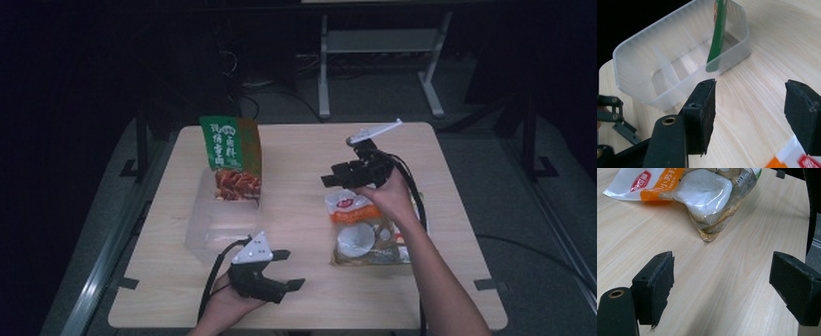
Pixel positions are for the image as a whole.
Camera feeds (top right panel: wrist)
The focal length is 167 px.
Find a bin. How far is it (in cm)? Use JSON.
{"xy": [650, 64], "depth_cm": 37.2}
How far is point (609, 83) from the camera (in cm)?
41.6
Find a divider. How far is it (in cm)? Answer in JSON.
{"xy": [666, 69], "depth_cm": 37.4}
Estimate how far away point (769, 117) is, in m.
0.255
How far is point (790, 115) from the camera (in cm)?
9.3
